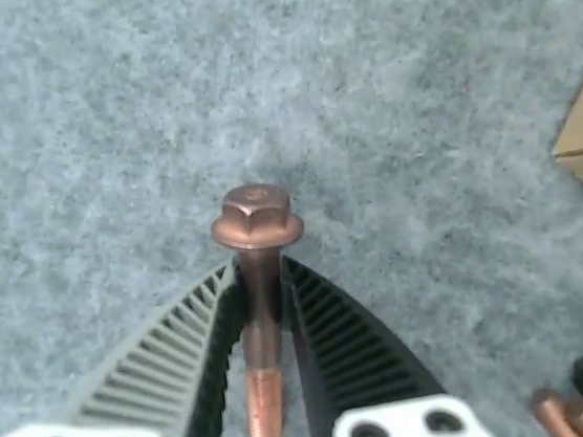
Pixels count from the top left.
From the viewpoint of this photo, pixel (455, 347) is 0.13 m away.
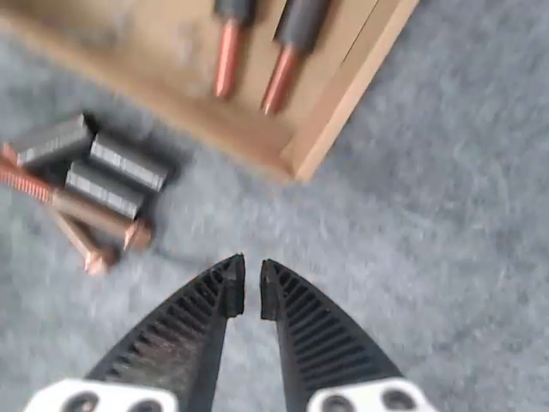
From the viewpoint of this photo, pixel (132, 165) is 0.19 m away.
